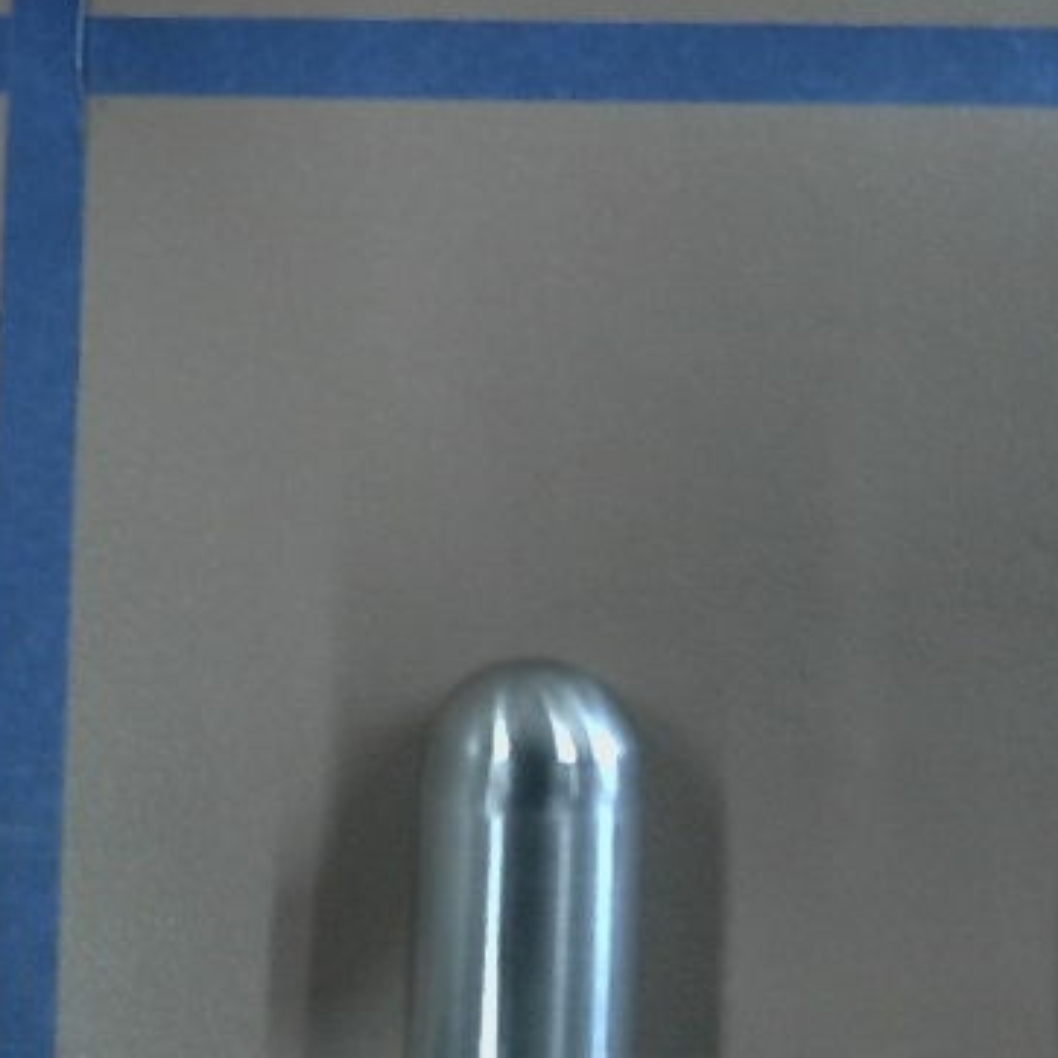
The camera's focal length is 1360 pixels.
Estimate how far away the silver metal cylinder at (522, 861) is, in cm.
14.9
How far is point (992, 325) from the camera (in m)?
0.16
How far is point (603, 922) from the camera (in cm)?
14.4
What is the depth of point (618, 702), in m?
0.15
